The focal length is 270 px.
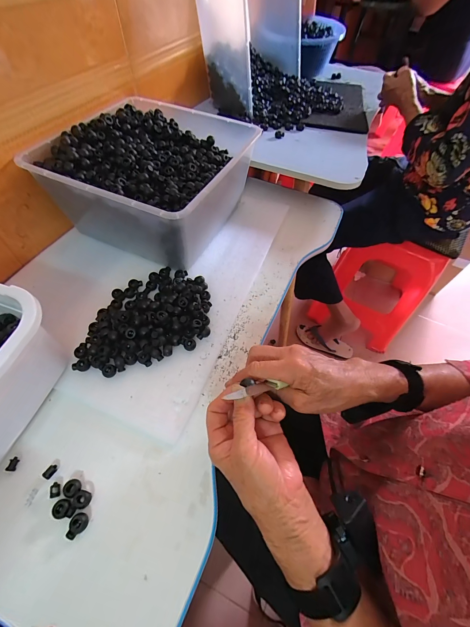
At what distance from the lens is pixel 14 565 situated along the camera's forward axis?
272 mm

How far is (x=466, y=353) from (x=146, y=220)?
1.563 metres

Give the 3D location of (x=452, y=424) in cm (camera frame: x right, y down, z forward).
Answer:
(20.3, 10.4, 25.4)

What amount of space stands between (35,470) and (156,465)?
139 mm

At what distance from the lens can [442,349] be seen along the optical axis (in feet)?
4.300

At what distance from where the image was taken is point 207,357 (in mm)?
397

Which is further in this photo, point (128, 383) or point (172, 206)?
point (172, 206)

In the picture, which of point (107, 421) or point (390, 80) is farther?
point (390, 80)

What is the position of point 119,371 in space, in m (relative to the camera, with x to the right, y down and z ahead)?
(-0.158, 0.079, 0.373)

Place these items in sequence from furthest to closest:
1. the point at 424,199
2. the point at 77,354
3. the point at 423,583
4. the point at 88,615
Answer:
the point at 424,199 > the point at 77,354 > the point at 88,615 > the point at 423,583

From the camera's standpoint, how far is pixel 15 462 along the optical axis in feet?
1.045

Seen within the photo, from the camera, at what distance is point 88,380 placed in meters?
0.366

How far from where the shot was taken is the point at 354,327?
1068 mm

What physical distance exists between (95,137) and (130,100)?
17.5 centimetres

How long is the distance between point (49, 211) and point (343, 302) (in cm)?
91.8

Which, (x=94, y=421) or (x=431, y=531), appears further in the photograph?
(x=94, y=421)

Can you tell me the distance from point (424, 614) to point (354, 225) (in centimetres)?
82.5

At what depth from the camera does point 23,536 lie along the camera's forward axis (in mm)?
285

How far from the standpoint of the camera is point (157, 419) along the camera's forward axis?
1.143ft

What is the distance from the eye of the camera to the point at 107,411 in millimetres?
351

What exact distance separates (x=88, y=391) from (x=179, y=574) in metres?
0.227

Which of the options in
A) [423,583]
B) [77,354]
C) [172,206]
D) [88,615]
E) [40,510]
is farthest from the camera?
[172,206]

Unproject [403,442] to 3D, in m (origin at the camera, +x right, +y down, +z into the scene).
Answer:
(0.180, 0.138, 0.291)
